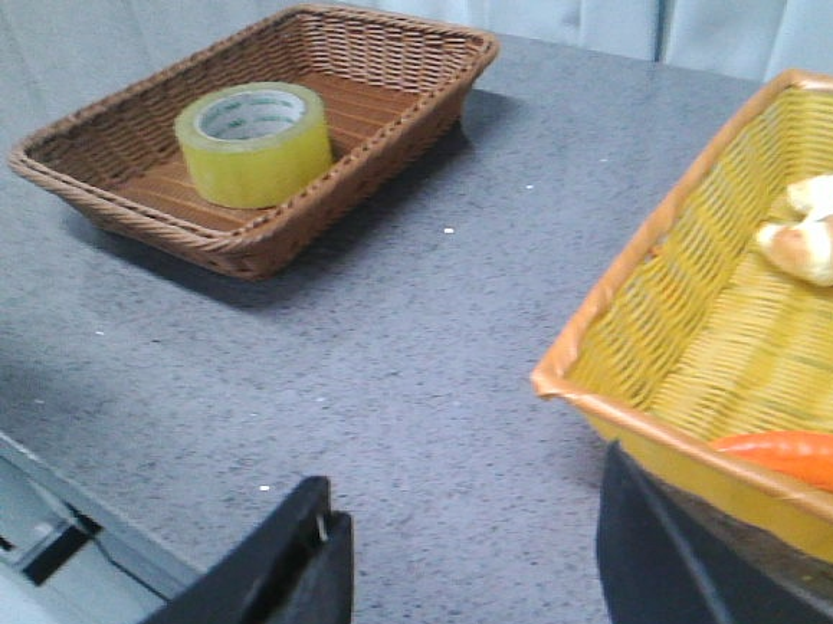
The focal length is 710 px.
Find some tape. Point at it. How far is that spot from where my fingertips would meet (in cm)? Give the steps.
Where the fingertips would meet: pixel (474, 522), depth ≈ 11.7 cm
Tape: pixel (253, 140), depth ≈ 51.3 cm
Ahead = object depth - fingertip depth = 51.3 - 11.7 = 39.6 cm
Right of the fingertips ≈ -14.9 cm
Down from the fingertips ≈ -16.8 cm
Straight-line distance = √(ahead² + right² + down²) = √(39.6² + (-14.9)² + (-16.8)²) = 45.5 cm
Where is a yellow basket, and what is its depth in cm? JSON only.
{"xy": [692, 345], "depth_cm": 41.4}
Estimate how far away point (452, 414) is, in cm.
40.3
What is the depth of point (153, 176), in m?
0.59
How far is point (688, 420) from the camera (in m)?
0.37
